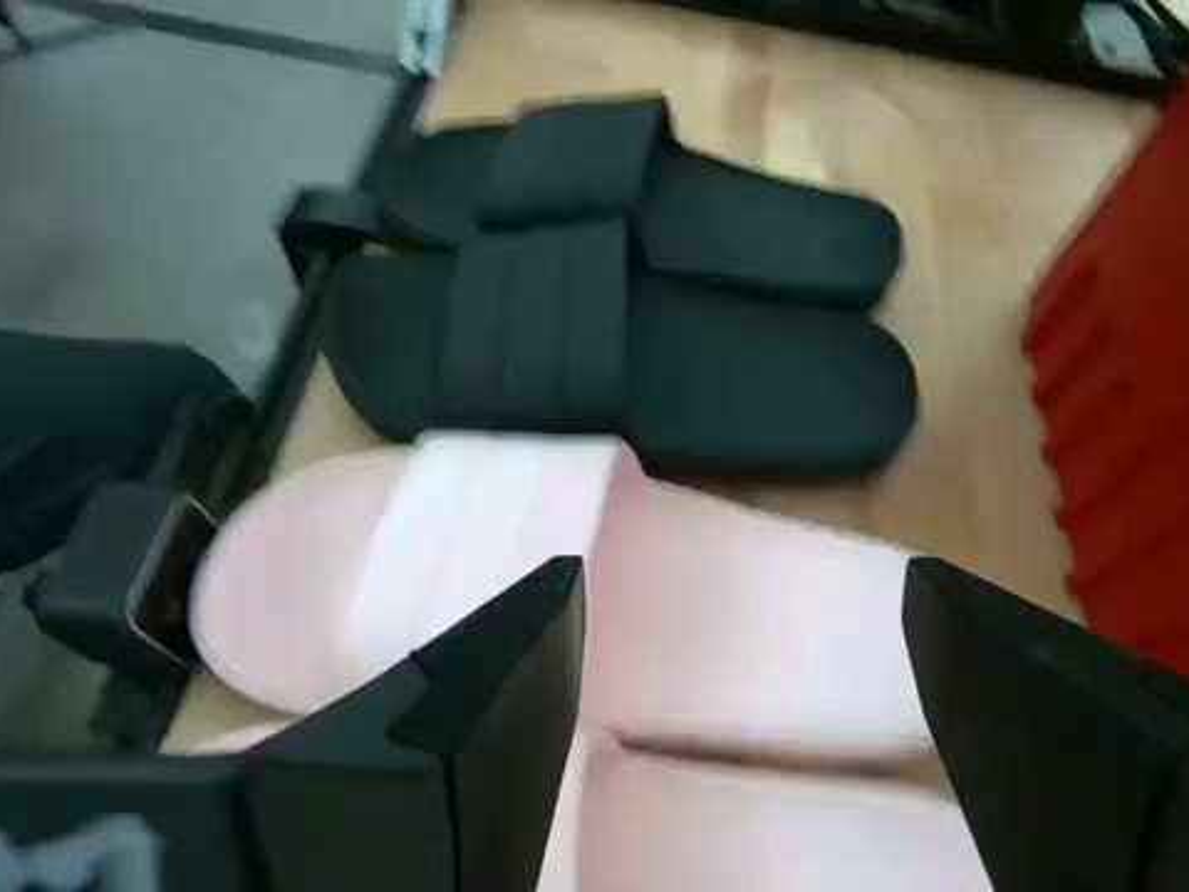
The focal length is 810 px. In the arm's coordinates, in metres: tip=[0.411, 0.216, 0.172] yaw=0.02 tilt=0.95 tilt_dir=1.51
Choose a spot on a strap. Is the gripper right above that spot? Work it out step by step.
Strap: at (538, 301)
Where the gripper would land: (640, 808)
Gap right in the picture ≈ -0.043 m
Gap up in the picture ≈ 0.163 m
Picture right, in the arm's axes = (cos(yaw), sin(yaw)) = (cos(0.02), sin(0.02)) = (1.000, 0.020)
Picture up, in the arm's axes = (-sin(yaw), cos(yaw)) = (-0.020, 1.000)
Move = gap right · picture right + gap up · picture up = -0.043 · (1.000, 0.020) + 0.163 · (-0.020, 1.000) = (-0.046, 0.162) m
Target = tip + move = (0.411, 0.216) + (-0.046, 0.162) = (0.365, 0.378) m
Distance to move = √((-0.046)² + 0.162²) = 0.168 m
Lined up (within 0.02 m)? 0.168 ≥ 0.02, so no
